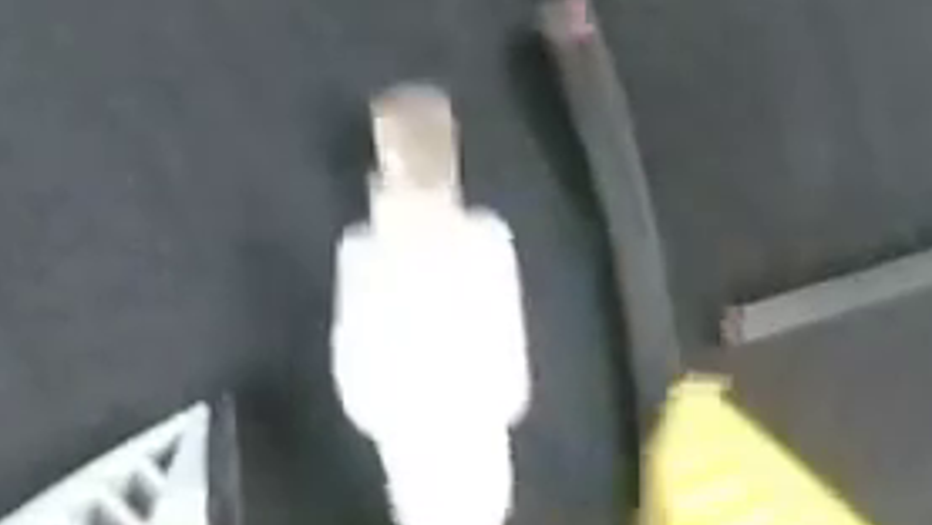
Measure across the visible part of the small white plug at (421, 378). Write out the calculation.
Physical span: about 1.7 cm
Opposite edges: (334, 378), (529, 378)
Apparent span = 529 - 334 = 195 px
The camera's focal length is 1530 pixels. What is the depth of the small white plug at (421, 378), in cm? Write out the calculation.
Distance from the camera = focal length * physical span / apparent span = 1530 * 1.7 / 195 = 13.3 cm
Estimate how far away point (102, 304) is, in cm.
13.3
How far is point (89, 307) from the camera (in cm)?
13.3
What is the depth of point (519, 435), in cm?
15.2
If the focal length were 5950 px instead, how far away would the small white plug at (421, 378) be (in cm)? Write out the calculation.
Distance from the camera = focal length * physical span / apparent span = 5950 * 1.7 / 195 = 51.9 cm
